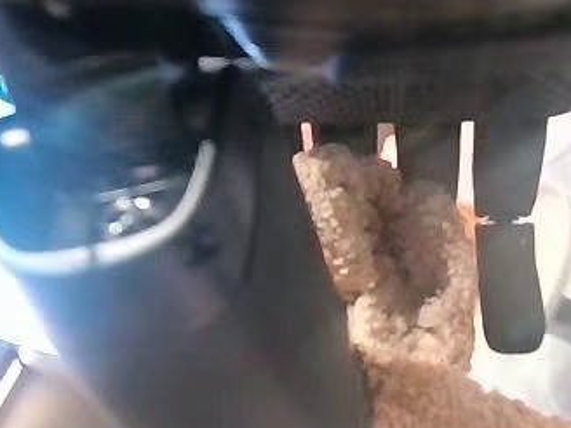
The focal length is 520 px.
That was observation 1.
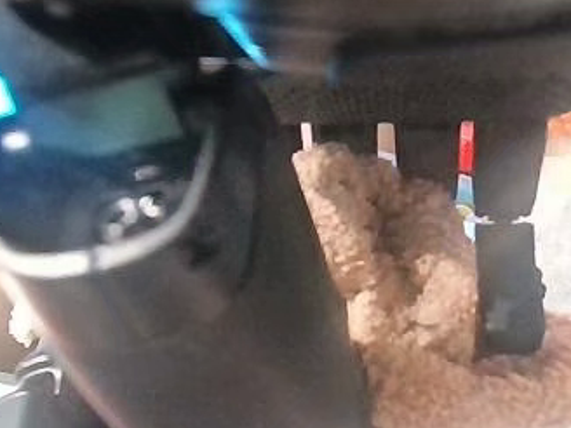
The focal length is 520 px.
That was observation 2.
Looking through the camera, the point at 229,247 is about 6 centimetres away.
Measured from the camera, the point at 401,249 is 11 centimetres away.
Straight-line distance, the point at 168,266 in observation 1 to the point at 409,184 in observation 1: 8 centimetres.
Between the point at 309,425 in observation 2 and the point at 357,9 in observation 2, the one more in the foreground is the point at 357,9 in observation 2.
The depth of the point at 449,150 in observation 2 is 11 centimetres.
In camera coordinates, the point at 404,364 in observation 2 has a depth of 9 centimetres.
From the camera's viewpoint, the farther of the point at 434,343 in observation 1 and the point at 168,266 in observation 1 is the point at 434,343 in observation 1.
